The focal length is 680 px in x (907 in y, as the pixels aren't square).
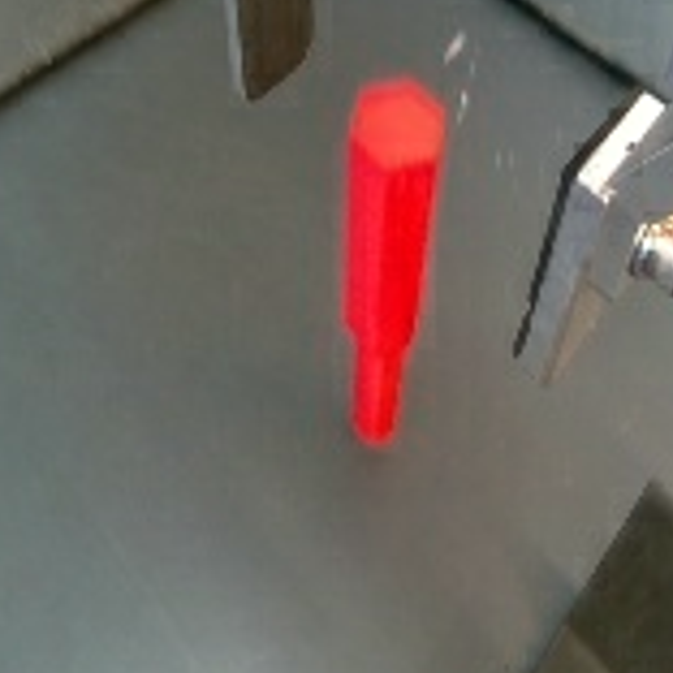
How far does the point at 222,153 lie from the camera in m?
0.29

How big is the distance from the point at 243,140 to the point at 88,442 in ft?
0.39

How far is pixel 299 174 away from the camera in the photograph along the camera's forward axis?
0.28m

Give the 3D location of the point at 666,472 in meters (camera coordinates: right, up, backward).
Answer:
(0.111, -0.034, -0.225)

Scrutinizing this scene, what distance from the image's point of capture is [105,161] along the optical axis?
0.28 metres

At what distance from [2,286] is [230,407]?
9.8 centimetres

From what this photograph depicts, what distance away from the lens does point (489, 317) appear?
25.1 centimetres

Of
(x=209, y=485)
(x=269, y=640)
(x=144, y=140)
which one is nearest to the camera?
(x=269, y=640)

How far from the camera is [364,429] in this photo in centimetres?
22.4

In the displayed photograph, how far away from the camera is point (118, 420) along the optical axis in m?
0.23

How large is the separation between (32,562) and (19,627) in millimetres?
15

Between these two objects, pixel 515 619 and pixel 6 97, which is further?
pixel 6 97

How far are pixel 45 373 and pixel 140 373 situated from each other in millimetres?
33

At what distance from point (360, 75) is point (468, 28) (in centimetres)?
5.9

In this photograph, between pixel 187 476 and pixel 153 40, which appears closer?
pixel 187 476

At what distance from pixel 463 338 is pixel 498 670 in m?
0.09

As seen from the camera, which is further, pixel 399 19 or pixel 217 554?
pixel 399 19

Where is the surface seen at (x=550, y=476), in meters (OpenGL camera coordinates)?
(0.071, -0.035, -0.224)

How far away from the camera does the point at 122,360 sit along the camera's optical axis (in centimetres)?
24.3

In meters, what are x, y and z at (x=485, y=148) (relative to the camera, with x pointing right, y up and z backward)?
(0.064, 0.061, -0.289)

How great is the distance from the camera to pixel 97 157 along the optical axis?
28.6cm

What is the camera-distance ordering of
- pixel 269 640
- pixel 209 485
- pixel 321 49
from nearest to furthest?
pixel 269 640 → pixel 209 485 → pixel 321 49

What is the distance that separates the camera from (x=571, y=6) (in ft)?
1.03
